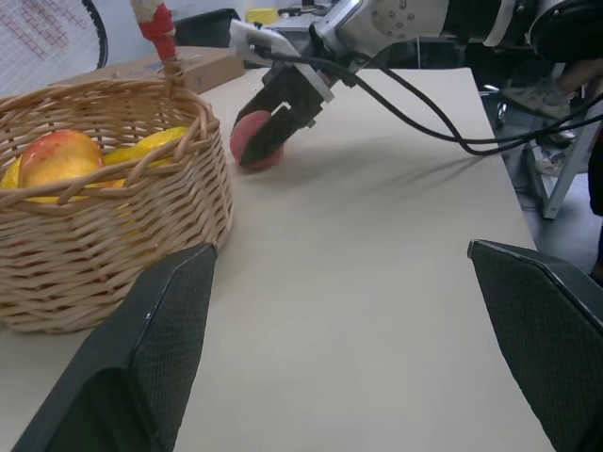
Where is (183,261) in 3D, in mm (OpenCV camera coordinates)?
(-26, 7, 81)

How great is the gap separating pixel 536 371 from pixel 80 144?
30.6 centimetres

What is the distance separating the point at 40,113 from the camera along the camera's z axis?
319mm

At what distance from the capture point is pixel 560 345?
6.7 cm

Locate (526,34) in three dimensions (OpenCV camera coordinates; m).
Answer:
(0.182, -0.157, 0.297)

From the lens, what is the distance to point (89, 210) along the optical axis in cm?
19.4

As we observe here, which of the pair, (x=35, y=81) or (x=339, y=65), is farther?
(x=35, y=81)

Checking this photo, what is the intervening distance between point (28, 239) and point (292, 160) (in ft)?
0.890

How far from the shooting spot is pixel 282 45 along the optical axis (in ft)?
1.028

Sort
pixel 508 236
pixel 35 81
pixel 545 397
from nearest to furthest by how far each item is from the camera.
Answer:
pixel 545 397 < pixel 508 236 < pixel 35 81

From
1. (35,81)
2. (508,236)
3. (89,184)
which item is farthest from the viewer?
(35,81)

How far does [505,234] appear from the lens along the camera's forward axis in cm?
30.1

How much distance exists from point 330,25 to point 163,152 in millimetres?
219

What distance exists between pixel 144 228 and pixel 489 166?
33.9cm

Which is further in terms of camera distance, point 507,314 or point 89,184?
point 89,184

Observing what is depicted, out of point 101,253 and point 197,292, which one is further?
point 101,253

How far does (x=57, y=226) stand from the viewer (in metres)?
0.192

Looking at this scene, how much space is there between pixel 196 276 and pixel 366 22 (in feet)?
1.034

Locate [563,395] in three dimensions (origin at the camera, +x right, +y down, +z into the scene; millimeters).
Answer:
(48, 31, 67)

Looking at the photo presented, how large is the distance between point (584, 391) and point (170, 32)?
327 mm

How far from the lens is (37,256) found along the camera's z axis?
19.4 cm

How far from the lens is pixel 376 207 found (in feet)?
1.097

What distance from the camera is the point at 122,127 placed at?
35.3 cm
